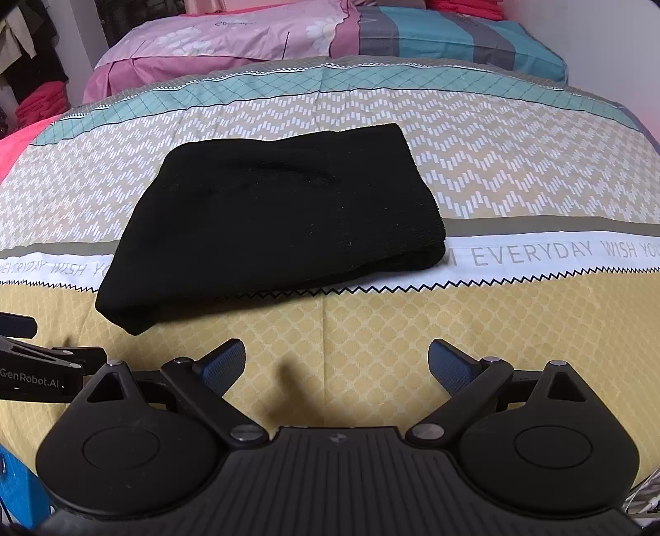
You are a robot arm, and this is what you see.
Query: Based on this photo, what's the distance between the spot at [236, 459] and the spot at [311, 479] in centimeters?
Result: 1.5
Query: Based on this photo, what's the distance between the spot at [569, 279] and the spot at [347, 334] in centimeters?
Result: 21.1
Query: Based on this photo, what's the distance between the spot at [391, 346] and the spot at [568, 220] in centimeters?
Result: 24.9
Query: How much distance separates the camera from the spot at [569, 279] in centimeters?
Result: 22.6
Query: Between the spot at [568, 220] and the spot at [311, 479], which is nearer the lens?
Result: spot at [311, 479]
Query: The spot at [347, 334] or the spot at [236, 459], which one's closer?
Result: spot at [236, 459]
